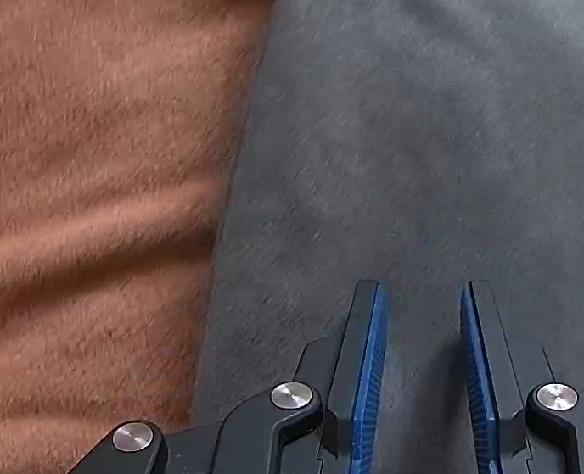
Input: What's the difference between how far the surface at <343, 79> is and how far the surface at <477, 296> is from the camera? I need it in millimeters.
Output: About 29 mm further away.
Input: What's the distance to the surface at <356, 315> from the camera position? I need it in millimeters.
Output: About 108 mm from the camera.
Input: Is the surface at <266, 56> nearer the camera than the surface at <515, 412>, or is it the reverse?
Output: The surface at <515, 412>, it seems.
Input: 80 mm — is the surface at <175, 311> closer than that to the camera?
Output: no
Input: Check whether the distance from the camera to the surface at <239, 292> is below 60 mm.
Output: no
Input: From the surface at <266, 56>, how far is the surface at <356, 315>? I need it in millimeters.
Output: Approximately 72 mm.
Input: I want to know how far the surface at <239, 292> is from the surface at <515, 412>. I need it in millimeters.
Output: Around 67 mm.
